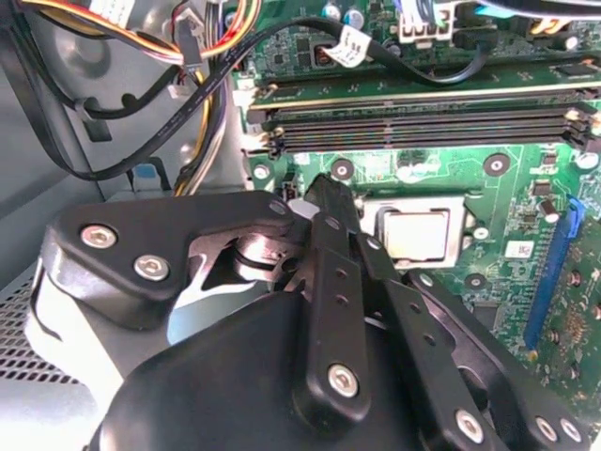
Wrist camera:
how far away is the cpu seen at (417,235) from the camera in this shot
[1] 9.3 centimetres
[2] 20.4 centimetres
[3] 44.8 centimetres
-> [2] 20.4 centimetres
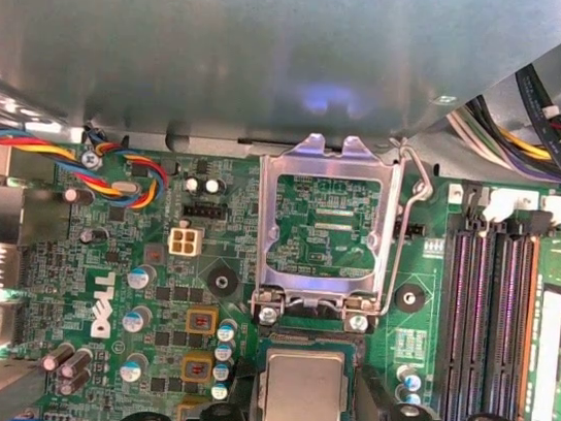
how far away is the motherboard seen at (161,274) from the camera in this shot
[1] 16.4 centimetres
[2] 9.0 centimetres
-> [1] 16.4 centimetres
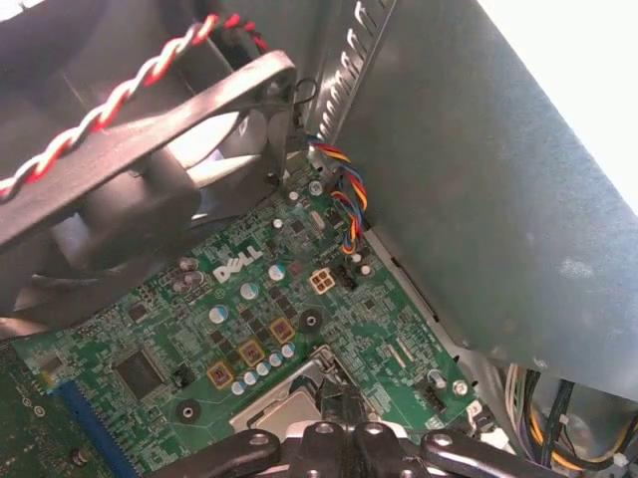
how far away is the black case fan seen at (150,149) from the camera in this shot
[1] 6.5 centimetres
[2] 14.3 centimetres
[3] 31.4 centimetres
-> [1] 6.5 centimetres
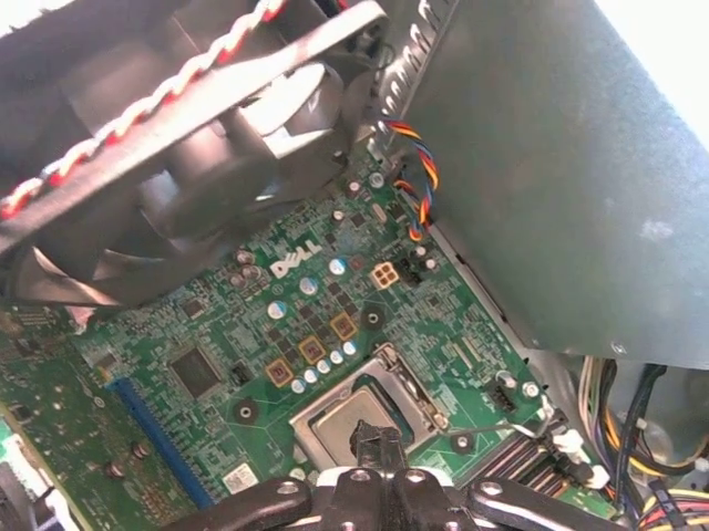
how far away is point (82,377) from the camera in this shot
[1] 17.7 centimetres
[2] 37.0 centimetres
-> [1] 17.7 centimetres
